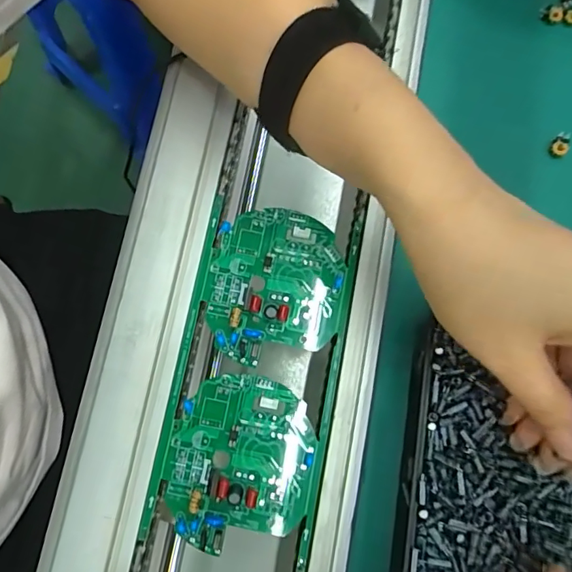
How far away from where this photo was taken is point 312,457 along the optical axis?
0.278m

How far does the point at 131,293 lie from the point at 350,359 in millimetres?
136

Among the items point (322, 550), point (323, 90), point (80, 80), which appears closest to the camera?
point (323, 90)

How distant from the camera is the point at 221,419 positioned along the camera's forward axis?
28.2cm

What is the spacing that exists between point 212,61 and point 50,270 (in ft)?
1.105

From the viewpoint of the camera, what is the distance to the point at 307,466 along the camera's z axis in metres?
0.276

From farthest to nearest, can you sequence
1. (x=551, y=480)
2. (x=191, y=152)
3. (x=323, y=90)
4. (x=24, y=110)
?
(x=24, y=110) → (x=191, y=152) → (x=551, y=480) → (x=323, y=90)

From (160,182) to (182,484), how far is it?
0.181 meters

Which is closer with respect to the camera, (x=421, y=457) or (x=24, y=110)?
(x=421, y=457)

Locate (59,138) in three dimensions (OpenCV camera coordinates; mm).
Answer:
(-533, -348, 1120)

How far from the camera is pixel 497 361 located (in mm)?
194

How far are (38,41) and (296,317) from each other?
1066mm

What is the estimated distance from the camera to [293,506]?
27.4 centimetres

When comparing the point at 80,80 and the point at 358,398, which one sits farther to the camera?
the point at 80,80

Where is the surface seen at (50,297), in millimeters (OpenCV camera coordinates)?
(-246, 12, 494)

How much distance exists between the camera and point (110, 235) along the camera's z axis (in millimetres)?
513

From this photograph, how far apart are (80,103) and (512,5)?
102.0 cm

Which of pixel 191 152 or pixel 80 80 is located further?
pixel 80 80

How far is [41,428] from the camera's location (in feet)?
1.260

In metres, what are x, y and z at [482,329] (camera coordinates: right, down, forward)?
(0.077, 0.017, 0.192)

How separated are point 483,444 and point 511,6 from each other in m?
0.288

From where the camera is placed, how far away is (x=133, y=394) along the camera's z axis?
0.873 feet

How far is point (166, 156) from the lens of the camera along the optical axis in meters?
0.303
